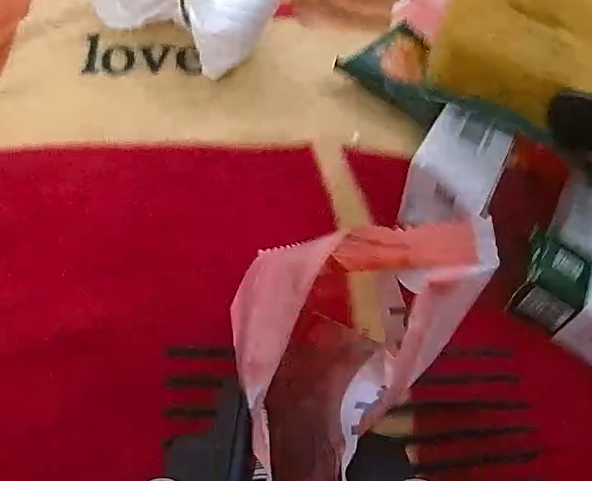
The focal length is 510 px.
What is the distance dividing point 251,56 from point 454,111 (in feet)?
0.30

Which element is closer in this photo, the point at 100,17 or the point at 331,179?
the point at 331,179

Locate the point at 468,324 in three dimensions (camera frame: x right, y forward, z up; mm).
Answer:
(56, 159, -27)

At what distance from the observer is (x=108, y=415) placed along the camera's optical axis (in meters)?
0.13

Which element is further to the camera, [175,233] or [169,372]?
[175,233]

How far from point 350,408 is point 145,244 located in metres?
0.09

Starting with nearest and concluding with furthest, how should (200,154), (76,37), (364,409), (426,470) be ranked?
(364,409) < (426,470) < (200,154) < (76,37)

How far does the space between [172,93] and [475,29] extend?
116mm

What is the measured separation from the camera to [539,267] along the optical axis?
0.496 feet

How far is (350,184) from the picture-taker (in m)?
0.18

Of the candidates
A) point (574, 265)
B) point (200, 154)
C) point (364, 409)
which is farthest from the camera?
point (200, 154)

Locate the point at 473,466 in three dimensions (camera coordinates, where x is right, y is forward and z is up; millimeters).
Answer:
(53, 134, -66)

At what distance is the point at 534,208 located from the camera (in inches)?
7.68

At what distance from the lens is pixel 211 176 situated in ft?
0.57

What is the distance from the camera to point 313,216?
6.78 inches

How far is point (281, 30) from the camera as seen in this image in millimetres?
228

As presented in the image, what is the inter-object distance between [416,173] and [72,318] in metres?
0.12

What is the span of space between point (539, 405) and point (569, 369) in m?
0.02

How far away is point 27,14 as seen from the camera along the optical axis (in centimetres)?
20.9

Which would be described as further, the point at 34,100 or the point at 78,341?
the point at 34,100

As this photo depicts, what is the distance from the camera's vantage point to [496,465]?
13.5 centimetres

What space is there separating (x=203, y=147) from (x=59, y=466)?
0.386 feet

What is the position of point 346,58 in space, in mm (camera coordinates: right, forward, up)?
(22, 211, 79)
